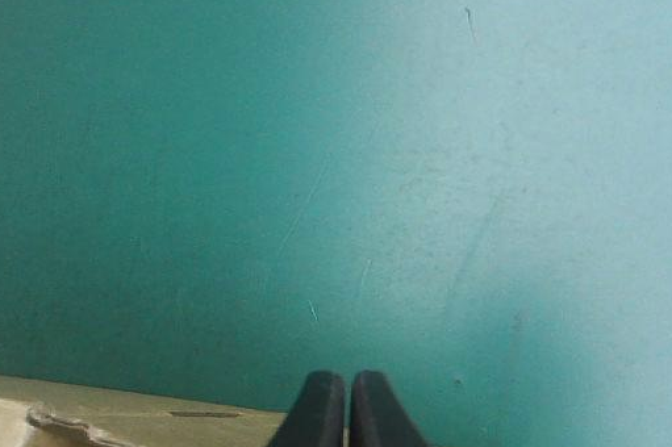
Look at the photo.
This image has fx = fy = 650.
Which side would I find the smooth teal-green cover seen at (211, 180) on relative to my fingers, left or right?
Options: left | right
left

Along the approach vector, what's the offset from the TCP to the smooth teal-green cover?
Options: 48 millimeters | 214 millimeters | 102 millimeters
214 millimeters

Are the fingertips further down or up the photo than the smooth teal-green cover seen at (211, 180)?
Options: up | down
down

